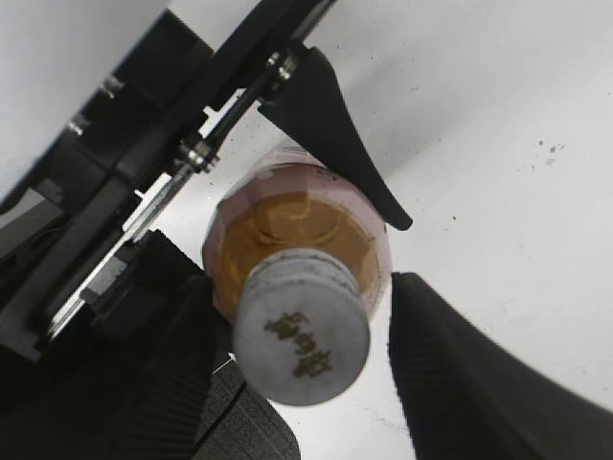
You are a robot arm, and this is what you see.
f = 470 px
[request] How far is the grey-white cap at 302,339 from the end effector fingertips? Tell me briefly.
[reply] My estimate: 2.2 centimetres.
